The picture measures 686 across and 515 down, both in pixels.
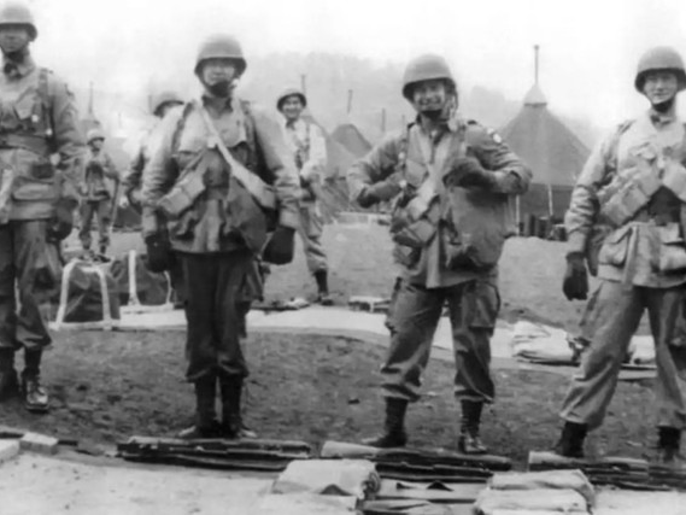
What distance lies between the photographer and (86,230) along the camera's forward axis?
20.7 metres

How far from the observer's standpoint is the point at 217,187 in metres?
7.31

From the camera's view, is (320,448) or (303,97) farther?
(303,97)

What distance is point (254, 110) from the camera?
296 inches

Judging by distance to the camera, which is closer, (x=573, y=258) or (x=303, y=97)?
(x=573, y=258)

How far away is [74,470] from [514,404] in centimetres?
383

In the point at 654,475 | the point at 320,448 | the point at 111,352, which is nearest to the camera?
the point at 654,475

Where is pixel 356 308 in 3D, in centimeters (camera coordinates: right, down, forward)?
(13, 50, 1341)

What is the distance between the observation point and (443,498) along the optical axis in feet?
18.7

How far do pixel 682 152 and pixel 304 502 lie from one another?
2.88 meters

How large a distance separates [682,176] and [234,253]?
2.38 m

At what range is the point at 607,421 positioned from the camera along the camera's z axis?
8.61 meters

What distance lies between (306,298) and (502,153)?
7.35m

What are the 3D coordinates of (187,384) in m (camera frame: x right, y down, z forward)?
(-1.05, 0.85, 9.17)

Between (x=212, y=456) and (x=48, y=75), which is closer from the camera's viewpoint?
(x=212, y=456)

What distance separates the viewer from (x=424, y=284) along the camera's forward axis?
7.17m

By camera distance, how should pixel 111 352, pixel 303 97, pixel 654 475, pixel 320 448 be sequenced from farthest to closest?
pixel 303 97 > pixel 111 352 > pixel 320 448 > pixel 654 475

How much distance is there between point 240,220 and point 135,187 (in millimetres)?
5491

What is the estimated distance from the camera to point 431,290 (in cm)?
723

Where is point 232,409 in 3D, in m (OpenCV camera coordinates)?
(-0.61, 0.83, 7.45)

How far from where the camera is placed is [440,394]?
9322 millimetres

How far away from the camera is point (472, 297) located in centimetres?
713

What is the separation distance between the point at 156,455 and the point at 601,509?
2.29 metres
